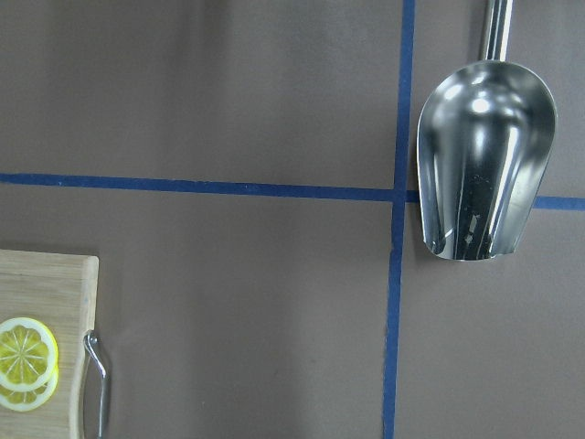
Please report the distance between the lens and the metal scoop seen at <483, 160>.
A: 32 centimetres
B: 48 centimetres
A: 32 centimetres
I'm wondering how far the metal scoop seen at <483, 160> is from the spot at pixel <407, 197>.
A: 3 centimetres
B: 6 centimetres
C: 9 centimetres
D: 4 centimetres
B: 6 centimetres
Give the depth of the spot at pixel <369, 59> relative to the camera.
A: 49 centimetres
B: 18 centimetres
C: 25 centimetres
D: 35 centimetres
D: 35 centimetres
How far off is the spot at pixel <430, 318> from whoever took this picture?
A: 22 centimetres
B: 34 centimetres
B: 34 centimetres
